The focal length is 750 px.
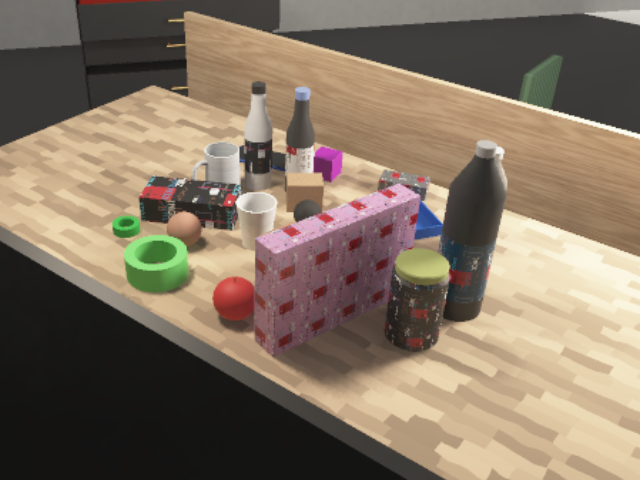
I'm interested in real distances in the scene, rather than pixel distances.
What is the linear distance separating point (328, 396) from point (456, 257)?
1.016ft

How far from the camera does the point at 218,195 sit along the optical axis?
58.60 inches

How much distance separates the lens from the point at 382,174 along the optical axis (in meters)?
1.649

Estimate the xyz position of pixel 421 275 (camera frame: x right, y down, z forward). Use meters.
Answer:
(0.152, 0.054, 1.138)

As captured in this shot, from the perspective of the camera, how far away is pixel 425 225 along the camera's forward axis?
153.5cm

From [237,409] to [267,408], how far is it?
0.148ft

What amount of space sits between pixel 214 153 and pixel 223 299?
1.550 feet

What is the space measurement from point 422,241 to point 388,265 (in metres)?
0.241

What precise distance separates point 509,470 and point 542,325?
1.105ft

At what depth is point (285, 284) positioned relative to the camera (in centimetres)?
112.1

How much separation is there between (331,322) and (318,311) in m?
0.048

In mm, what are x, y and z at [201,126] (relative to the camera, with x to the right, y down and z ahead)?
(-299, -288, 1887)

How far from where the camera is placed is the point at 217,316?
1.262 m

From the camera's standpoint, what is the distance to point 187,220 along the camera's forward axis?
139.7 cm

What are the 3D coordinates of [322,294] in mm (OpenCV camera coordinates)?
(4, 86, 1191)

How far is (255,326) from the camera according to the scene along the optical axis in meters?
1.197

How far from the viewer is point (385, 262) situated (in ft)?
4.138

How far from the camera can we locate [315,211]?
58.24 inches
